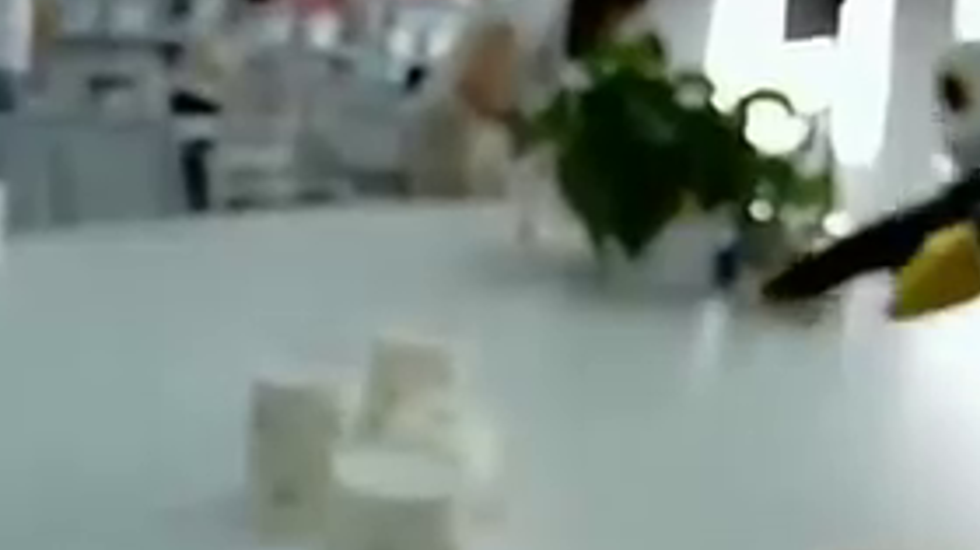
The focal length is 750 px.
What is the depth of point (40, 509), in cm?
33.3
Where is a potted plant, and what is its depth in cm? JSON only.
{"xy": [666, 176], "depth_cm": 82.1}
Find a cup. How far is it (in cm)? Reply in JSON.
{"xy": [299, 415], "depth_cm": 35.0}
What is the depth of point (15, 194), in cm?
93.0
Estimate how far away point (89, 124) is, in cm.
100.9
